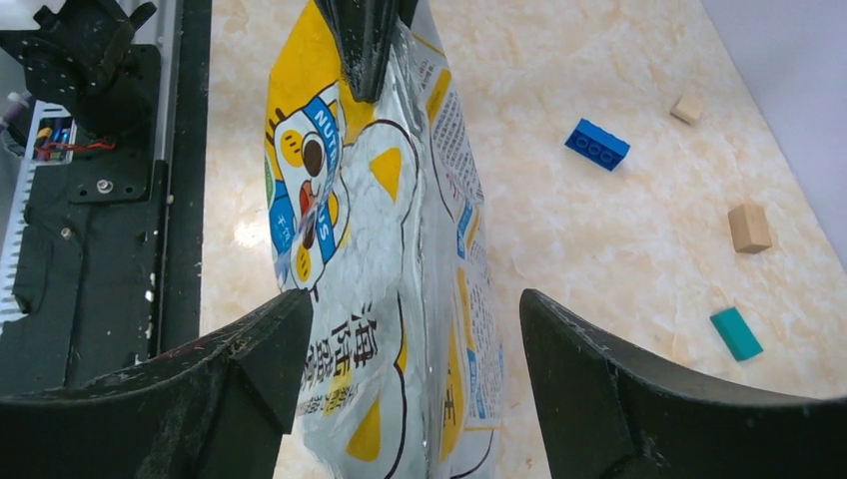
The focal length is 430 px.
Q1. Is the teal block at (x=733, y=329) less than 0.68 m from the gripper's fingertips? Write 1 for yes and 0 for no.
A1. 1

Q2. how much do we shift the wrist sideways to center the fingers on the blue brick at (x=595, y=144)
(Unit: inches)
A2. Right 7.9 in

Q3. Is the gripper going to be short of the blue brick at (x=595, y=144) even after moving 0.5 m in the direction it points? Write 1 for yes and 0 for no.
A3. 0

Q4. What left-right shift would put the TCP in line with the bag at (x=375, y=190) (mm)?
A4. Left 14 mm

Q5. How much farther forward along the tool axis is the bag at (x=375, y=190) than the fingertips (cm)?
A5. 3.7 cm

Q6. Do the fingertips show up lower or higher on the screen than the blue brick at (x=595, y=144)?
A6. Lower

